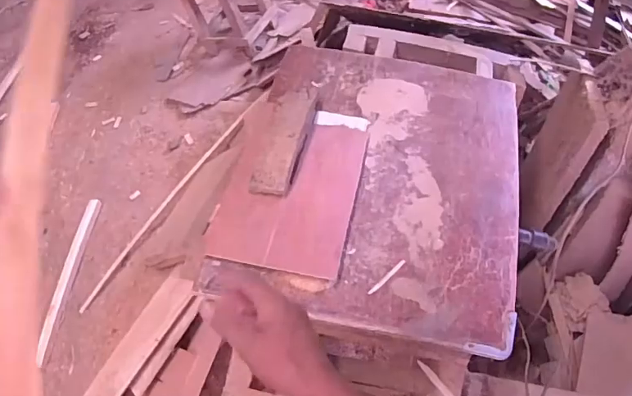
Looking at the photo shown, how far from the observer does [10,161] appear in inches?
17.35

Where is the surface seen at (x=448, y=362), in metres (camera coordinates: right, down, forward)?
(0.240, 0.288, 0.847)

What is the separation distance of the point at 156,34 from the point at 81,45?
417 millimetres

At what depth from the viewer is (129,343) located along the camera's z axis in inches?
56.67

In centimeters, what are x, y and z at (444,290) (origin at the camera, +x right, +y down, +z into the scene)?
(22.2, 15.4, 83.3)

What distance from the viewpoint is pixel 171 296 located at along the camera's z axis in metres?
1.49

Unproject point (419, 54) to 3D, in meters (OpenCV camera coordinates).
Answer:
(0.284, -0.402, 1.335)

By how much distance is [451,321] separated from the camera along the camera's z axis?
0.80m

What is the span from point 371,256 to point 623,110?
0.82 meters

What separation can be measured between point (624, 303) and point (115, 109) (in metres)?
2.19

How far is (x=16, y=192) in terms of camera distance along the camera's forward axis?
42.4 centimetres

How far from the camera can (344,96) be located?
1090 mm

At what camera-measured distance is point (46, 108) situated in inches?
18.75

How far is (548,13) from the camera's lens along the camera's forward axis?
2.29 metres

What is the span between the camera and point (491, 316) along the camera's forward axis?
31.51 inches

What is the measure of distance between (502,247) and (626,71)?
0.68 m

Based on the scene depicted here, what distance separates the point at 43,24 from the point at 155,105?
1666 millimetres
